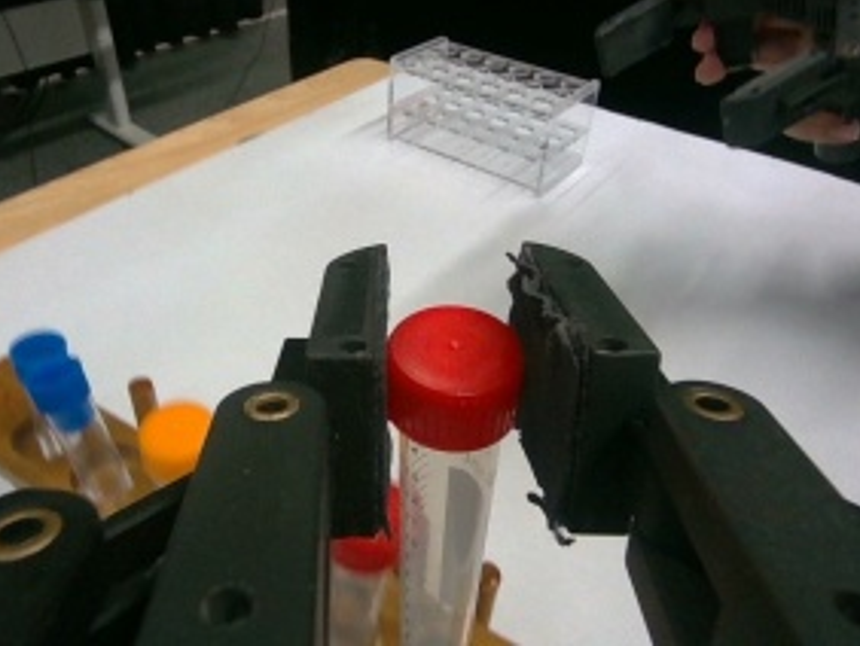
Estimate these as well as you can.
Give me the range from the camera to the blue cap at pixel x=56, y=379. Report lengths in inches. 7.7 inches
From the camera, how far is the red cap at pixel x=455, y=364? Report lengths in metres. 0.088 metres
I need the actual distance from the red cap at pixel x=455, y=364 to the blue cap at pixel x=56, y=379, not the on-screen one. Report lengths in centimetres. 15.2 centimetres
